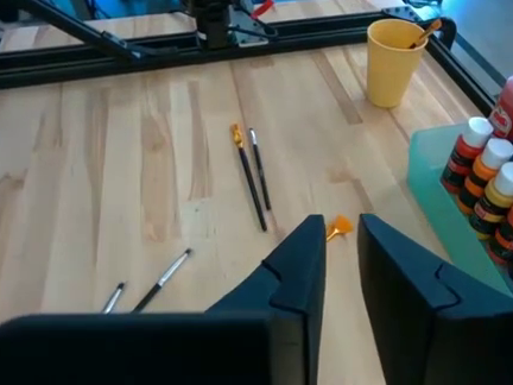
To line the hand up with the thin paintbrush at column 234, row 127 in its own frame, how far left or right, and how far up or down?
4.7 in left / 3.2 in down
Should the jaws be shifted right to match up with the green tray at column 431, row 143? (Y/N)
Y
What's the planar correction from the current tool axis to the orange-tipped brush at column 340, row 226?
0.8 in right / 6.3 in down
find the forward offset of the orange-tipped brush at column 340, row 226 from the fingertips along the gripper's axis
roughly 11.4 in
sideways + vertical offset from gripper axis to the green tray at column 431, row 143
5.1 in right / 3.0 in down
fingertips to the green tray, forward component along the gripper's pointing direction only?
roughly 13.4 in
